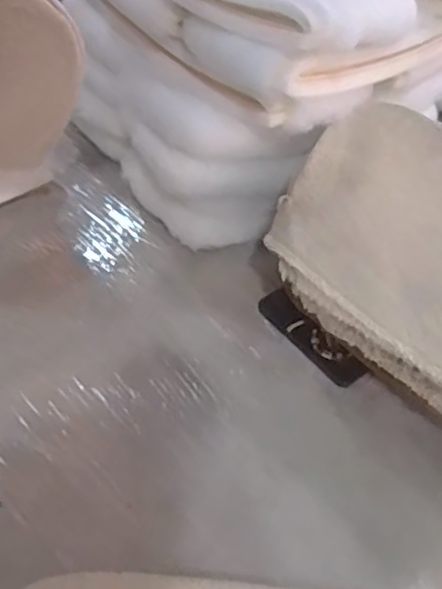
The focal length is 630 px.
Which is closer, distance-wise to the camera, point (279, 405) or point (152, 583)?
point (152, 583)

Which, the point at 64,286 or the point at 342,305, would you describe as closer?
the point at 342,305

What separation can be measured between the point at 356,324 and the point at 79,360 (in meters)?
0.331

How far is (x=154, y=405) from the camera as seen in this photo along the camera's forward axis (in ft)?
2.393

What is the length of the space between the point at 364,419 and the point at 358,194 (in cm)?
26.6

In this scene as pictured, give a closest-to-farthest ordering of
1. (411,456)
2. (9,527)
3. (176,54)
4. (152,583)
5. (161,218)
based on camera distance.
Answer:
1. (152,583)
2. (9,527)
3. (411,456)
4. (176,54)
5. (161,218)

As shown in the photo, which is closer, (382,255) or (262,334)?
(382,255)

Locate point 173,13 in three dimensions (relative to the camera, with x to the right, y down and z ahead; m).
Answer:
(-0.059, -0.350, 0.771)

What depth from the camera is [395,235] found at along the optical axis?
707mm

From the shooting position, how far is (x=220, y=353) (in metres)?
0.788

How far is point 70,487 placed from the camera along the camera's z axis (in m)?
0.668

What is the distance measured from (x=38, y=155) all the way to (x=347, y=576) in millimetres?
602

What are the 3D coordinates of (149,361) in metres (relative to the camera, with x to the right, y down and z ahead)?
(-0.085, 0.079, 0.760)

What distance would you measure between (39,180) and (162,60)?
10.66 inches

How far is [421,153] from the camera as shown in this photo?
76.5 centimetres

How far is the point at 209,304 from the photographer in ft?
2.744

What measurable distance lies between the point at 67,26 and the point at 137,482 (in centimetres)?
46.0

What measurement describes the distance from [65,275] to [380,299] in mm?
424

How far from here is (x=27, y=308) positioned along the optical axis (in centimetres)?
82.9

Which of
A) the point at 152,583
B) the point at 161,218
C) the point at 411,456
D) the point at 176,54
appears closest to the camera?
the point at 152,583

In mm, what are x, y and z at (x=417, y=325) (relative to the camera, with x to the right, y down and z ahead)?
(206, 33, 653)

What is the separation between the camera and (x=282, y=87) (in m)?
0.666

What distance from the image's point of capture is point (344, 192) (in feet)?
2.386
